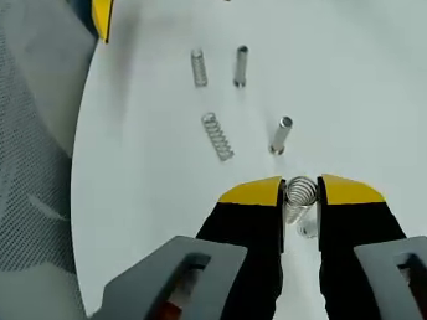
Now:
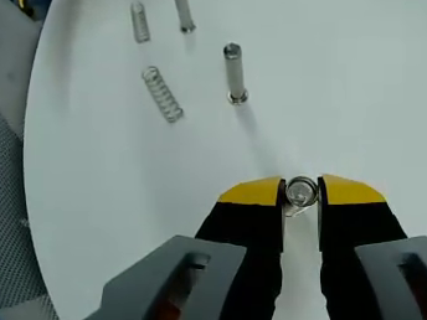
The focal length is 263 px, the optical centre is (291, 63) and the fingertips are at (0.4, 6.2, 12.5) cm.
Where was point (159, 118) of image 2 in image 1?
[213, 155]
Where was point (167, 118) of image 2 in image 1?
[220, 157]
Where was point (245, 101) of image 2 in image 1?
[281, 153]
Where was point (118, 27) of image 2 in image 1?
[178, 67]
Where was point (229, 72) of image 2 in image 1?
[275, 132]
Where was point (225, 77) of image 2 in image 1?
[267, 130]
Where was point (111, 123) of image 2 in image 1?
[169, 150]
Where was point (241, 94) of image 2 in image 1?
[280, 149]
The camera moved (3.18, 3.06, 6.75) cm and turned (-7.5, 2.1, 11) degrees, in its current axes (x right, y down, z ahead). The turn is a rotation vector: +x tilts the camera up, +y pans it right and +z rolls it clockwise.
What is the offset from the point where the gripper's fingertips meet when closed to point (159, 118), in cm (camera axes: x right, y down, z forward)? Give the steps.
In image 1: (213, 155)
Lens distortion: too large to triangulate
Depth by eye ≈ 18.5 cm
Right of the camera ≈ -10.4 cm
Down from the camera ≈ 4.4 cm
Offset = (right, down, depth) − fingertips = (-10.4, 4.4, 18.5) − (0.4, 6.2, 12.5) = (-10.8, -1.8, 6.0) cm
If I closed now, would that point be between the fingertips? no
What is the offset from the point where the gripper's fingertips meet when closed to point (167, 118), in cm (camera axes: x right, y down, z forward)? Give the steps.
In image 1: (220, 157)
Lens distortion: too large to triangulate
Depth by eye ≈ 18.5 cm
Right of the camera ≈ -9.7 cm
Down from the camera ≈ 4.3 cm
Offset = (right, down, depth) − fingertips = (-9.7, 4.3, 18.5) − (0.4, 6.2, 12.5) = (-10.1, -1.9, 6.0) cm
If I closed now, would that point be between the fingertips? no
